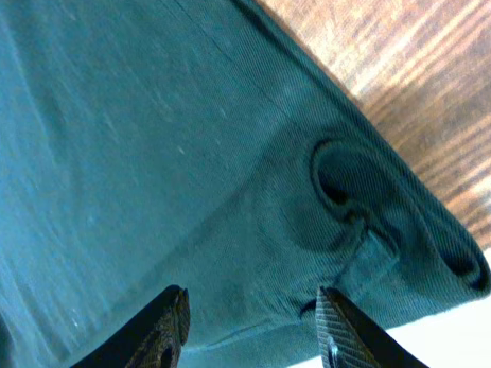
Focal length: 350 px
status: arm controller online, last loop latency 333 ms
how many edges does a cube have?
12 edges

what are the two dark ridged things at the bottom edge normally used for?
they're gripper fingers, used for grasping and holding things.

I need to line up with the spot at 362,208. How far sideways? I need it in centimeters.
Looks like 3.7 centimeters to the right.

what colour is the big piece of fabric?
dark teal blue

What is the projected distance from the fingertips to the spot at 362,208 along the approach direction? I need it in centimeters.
The spot at 362,208: 2.8 centimeters.

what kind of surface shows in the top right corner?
it's a brown surface with a wood grain look.

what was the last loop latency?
the last loop latency was 333 ms.

